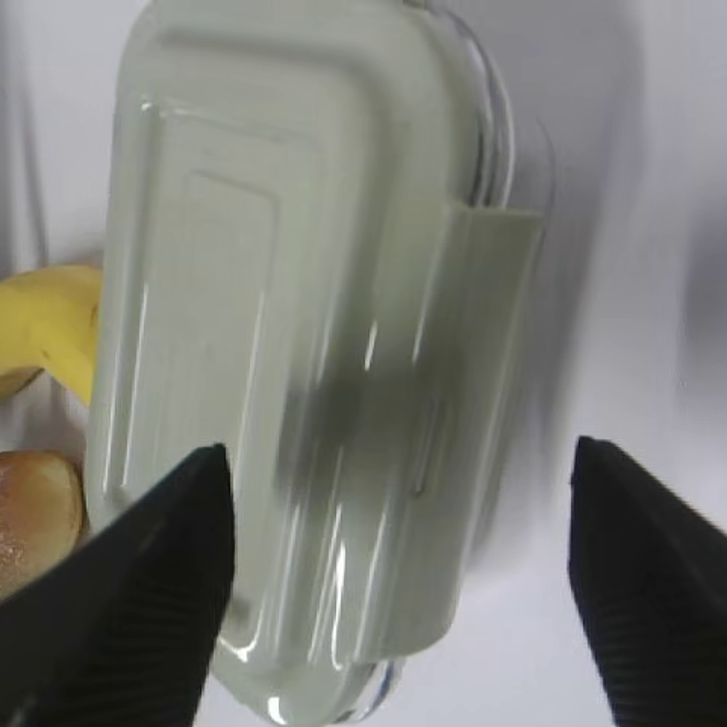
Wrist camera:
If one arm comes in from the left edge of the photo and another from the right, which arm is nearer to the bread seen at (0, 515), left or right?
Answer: Left.
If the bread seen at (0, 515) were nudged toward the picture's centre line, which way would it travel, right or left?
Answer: Right.
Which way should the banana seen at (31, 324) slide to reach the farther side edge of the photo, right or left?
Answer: Right.
